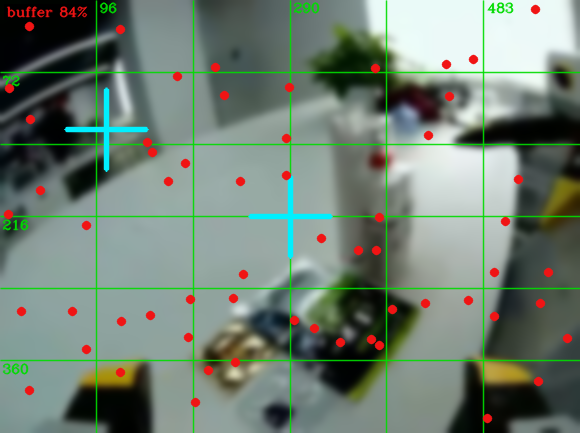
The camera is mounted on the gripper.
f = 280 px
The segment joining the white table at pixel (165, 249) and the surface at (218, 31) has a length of 340.2 cm.
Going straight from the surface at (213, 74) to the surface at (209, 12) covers 86.2 cm.
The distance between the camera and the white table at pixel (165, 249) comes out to 42.6 cm.
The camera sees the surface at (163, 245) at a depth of 43.9 cm.
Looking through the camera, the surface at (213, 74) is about 316.4 cm away.
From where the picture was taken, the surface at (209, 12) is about 275.4 cm away.
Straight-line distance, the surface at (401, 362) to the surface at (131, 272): 39.2 cm.
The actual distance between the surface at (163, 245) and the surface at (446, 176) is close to 53.5 cm.
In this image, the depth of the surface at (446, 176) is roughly 49.6 cm.
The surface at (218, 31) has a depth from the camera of 282.3 cm.
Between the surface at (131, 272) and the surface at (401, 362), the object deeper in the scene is the surface at (131, 272).
